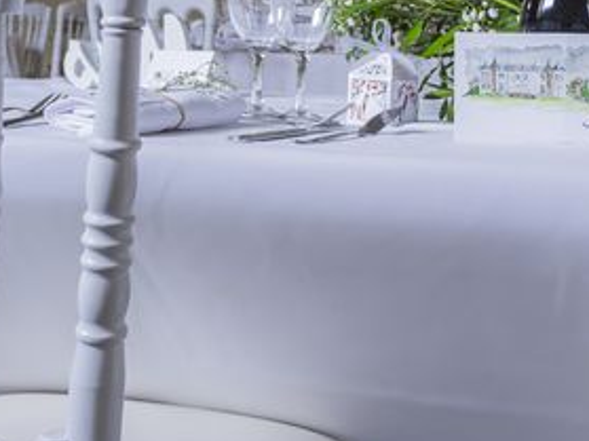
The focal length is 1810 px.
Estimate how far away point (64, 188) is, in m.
1.51
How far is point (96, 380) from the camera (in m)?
1.30
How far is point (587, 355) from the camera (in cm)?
144.2
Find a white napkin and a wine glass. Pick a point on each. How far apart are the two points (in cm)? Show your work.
White napkin: pixel (155, 110), depth ≈ 157.7 cm
Wine glass: pixel (305, 28), depth ≈ 183.4 cm
Offset in the image plane ≈ 12.6 cm
Depth offset = 183.4 - 157.7 = 25.7 cm
Total distance = √(offset in the image plane² + depth offset²) = √(12.6² + 25.7²) = 28.6 cm
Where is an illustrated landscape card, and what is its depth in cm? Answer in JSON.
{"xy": [571, 89], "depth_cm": 156.1}
